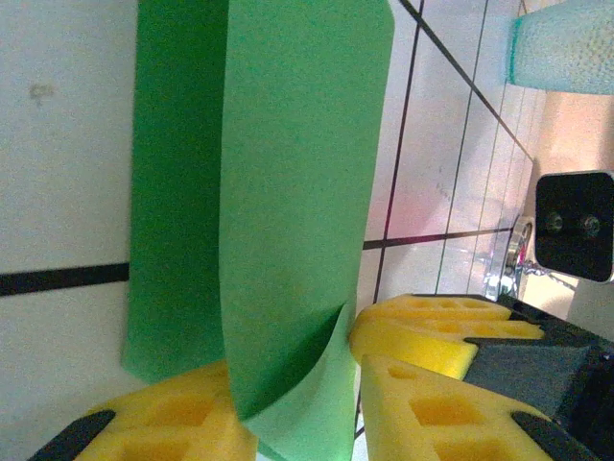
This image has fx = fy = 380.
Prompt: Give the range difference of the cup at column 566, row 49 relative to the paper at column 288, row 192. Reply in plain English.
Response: About 180mm.

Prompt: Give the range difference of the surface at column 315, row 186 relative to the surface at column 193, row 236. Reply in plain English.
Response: About 23mm.

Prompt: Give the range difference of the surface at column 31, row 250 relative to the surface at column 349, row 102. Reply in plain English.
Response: About -56mm.

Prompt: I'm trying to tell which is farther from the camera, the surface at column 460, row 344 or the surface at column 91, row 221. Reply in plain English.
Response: The surface at column 460, row 344 is farther.

